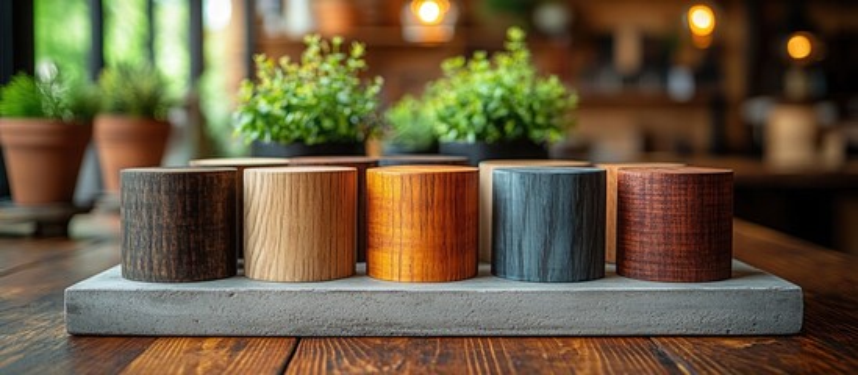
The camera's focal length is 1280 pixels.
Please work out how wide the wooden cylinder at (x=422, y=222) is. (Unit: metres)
0.065 metres.
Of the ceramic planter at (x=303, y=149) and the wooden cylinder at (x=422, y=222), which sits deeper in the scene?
The ceramic planter.
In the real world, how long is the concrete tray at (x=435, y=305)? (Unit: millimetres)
430 millimetres.
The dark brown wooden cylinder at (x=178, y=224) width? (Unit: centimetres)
6.8 centimetres.
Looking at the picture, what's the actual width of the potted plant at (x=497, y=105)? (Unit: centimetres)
12.8 centimetres.
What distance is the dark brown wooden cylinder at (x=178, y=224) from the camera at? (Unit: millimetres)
762 millimetres.
